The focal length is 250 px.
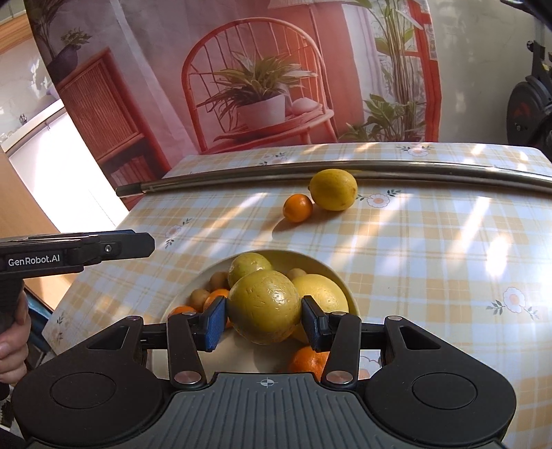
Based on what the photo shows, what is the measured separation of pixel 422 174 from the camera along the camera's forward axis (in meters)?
0.309

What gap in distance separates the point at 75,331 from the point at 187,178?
36.2 cm

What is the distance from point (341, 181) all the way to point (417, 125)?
0.781 metres

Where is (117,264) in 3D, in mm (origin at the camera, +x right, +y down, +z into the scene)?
(-262, 41, 405)

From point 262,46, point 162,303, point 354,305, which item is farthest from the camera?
point 262,46

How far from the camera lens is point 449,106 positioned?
0.963 metres

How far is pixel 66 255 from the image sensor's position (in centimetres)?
11.7

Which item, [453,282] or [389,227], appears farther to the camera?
[389,227]

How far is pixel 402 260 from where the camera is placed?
0.811ft

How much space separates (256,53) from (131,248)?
65.3 cm

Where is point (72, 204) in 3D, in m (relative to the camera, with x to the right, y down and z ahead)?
(-0.938, -0.180, 0.995)

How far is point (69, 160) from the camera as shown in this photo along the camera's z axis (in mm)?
935

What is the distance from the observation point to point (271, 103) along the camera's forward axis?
669 millimetres

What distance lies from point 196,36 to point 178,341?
28.49 inches

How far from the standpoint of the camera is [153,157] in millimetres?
692

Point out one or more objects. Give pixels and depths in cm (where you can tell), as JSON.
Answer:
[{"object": "round yellow-green fruit", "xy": [264, 307], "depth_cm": 11.6}, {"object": "cream bowl", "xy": [333, 274]}]

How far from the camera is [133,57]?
0.487m

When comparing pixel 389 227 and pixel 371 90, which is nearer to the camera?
pixel 389 227
